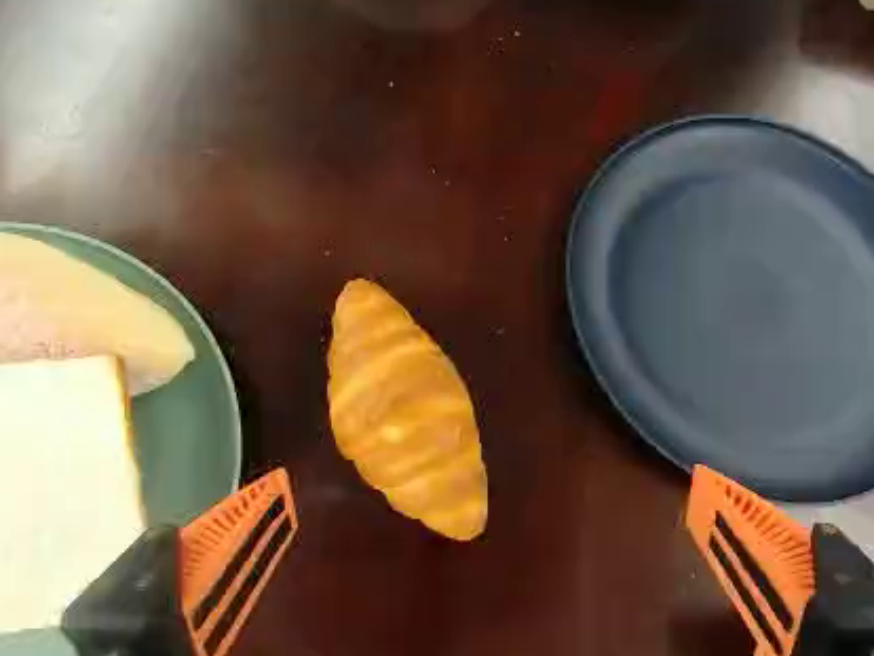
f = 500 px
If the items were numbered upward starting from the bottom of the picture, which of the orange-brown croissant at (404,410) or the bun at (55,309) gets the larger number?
The bun.
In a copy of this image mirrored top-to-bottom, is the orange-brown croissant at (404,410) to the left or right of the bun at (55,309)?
Right.
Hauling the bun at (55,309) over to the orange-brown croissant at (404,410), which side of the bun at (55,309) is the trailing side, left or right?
Left.
